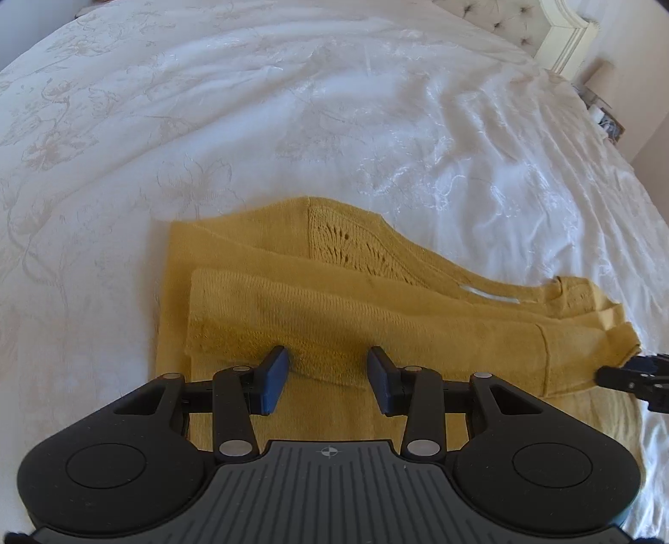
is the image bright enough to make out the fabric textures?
Yes, it's well lit and the fabric textures show clearly.
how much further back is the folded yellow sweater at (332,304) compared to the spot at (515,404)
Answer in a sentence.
Relative to the spot at (515,404), the folded yellow sweater at (332,304) is further back by 8.1cm.
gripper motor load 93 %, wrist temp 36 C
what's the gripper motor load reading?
93 %
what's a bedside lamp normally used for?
It gives light near the bed, for example for reading at night.
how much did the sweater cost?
can't tell from the photo
